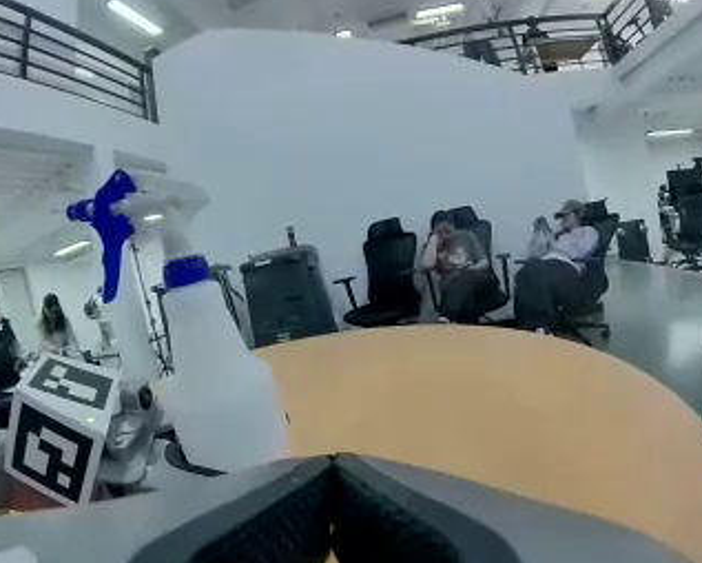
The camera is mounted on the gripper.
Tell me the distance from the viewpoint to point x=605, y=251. 1.89 m.
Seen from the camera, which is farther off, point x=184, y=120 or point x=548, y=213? Point x=184, y=120.
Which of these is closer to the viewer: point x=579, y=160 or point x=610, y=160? Point x=579, y=160.
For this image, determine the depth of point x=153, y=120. 2.83 m.
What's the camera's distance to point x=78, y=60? 2.21 m.
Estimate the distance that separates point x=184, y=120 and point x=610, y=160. 5.06 m.
